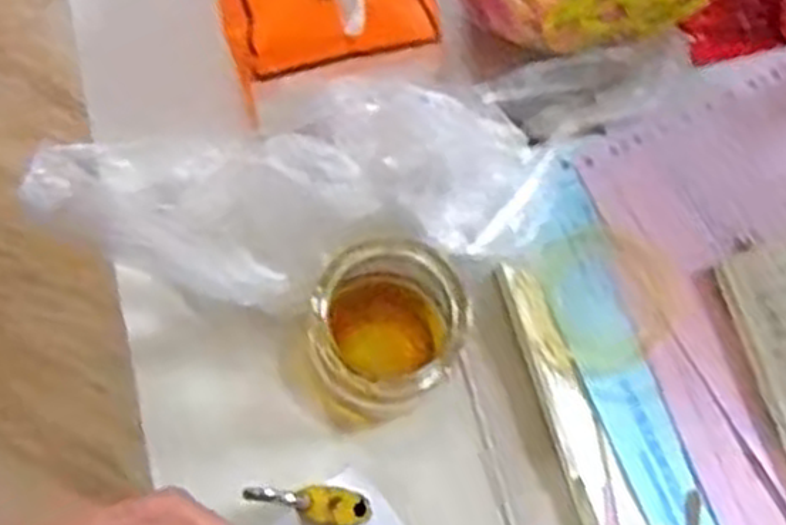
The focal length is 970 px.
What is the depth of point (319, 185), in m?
0.383
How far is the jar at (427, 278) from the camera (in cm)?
39.2
